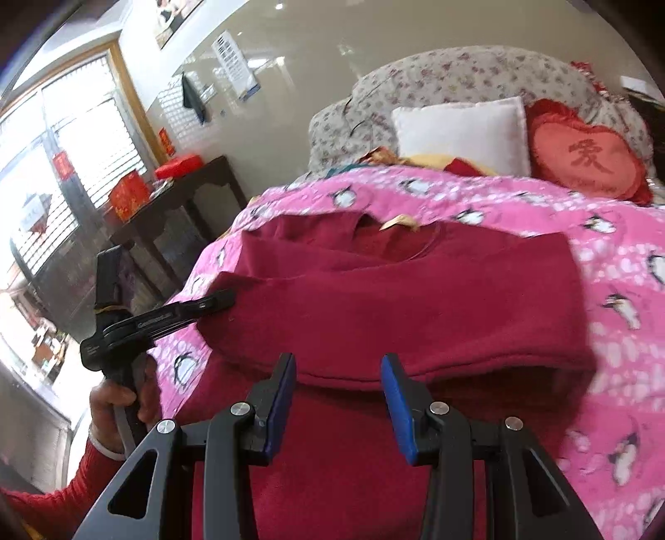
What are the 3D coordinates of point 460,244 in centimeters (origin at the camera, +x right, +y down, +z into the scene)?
(12.6, -5.2, 23.3)

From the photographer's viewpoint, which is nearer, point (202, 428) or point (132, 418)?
point (202, 428)

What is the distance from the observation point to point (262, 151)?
1.368 meters

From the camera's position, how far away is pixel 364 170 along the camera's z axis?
48.9 centimetres

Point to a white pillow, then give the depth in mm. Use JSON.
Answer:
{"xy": [461, 133], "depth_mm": 507}

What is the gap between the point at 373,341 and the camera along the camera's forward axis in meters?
0.173

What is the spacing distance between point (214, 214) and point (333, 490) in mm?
2306

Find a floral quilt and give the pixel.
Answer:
(457, 71)

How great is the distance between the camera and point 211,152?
60.24 inches

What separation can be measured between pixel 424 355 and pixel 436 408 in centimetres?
7.7

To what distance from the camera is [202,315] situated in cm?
23.3

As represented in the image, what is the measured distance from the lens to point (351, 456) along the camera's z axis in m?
0.147

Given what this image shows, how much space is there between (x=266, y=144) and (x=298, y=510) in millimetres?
1635

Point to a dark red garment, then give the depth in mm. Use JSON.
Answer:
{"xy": [416, 299], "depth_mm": 175}

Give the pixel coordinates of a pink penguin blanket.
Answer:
(615, 258)

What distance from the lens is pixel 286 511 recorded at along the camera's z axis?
129 mm

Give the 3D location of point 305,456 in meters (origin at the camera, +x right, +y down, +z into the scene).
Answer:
(-0.021, 0.117, 0.159)

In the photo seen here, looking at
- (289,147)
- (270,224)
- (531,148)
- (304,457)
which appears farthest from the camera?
(289,147)

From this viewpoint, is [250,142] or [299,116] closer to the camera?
[299,116]

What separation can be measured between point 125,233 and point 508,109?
189.7 centimetres

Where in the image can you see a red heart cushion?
(590, 162)

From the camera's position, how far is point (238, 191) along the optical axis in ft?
5.543

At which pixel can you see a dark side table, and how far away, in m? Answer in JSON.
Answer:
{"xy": [173, 204], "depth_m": 1.294}
